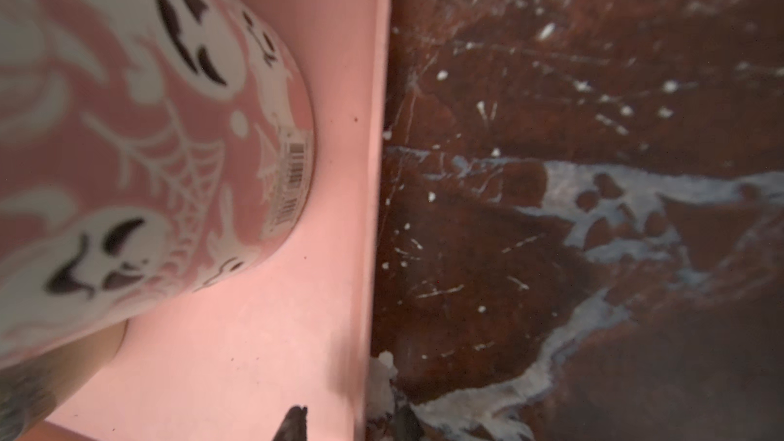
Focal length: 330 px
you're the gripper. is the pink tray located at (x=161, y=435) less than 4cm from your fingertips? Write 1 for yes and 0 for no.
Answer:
0
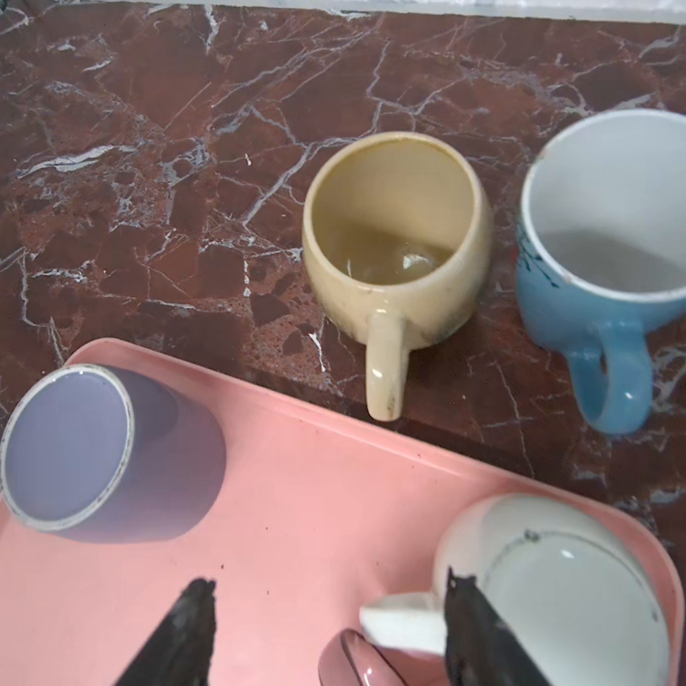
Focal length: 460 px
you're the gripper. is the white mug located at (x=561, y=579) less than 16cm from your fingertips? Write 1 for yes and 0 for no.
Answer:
1
